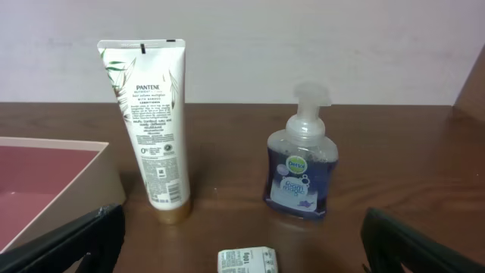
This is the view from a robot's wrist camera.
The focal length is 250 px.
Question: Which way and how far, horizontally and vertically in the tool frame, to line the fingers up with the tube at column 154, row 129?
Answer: To line the gripper up with the tube at column 154, row 129 in its own frame, it should move 8.6 centimeters left and 2.4 centimeters down.

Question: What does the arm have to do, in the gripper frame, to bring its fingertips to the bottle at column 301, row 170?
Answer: The gripper should go 6.8 centimeters right, 8.0 centimeters down and 16.4 centimeters forward.

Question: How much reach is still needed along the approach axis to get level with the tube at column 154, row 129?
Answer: About 15.1 centimeters.

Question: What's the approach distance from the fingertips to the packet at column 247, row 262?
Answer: It's 8.7 centimeters.

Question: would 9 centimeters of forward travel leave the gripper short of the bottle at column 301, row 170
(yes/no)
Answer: yes

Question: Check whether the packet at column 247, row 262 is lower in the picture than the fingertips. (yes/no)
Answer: Yes.

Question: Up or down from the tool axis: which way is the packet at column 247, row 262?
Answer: Move the gripper down.

